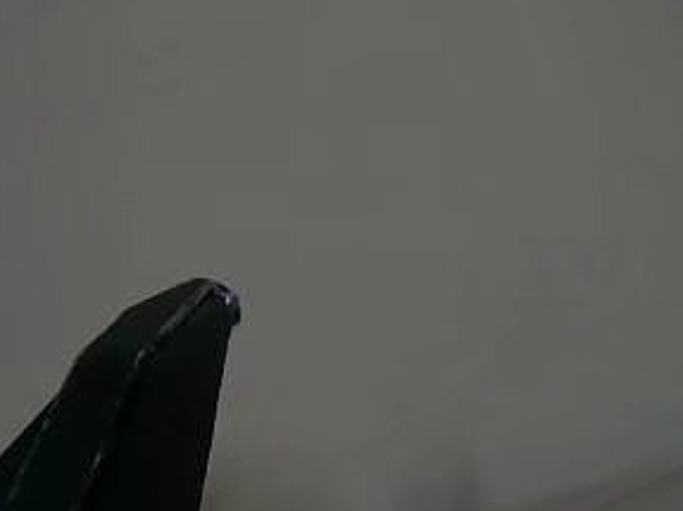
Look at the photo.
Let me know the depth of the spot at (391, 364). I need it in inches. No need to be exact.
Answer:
15 in
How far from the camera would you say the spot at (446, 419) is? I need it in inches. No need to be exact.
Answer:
14 in
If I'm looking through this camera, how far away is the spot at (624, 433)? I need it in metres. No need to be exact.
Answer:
0.35 m
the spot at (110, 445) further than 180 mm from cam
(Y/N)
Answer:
N
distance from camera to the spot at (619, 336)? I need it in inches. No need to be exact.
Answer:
14 in
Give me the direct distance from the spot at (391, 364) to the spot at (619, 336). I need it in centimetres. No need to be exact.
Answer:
9 cm
